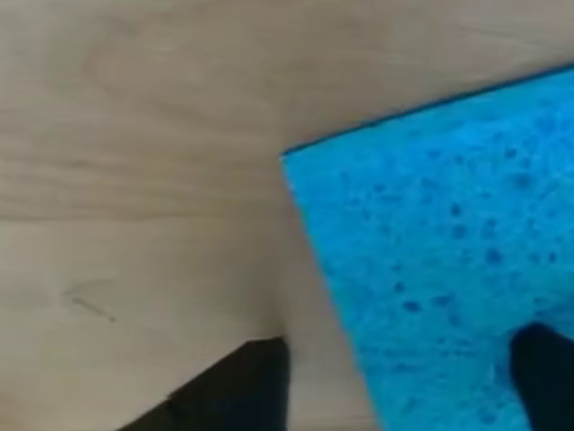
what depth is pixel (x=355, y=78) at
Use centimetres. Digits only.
7.8

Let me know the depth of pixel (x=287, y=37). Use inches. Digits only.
3.0

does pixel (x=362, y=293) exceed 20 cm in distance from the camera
No.

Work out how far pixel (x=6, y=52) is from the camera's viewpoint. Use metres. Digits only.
0.080

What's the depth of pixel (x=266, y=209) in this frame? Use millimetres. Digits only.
88

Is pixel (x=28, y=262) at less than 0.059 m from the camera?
No.

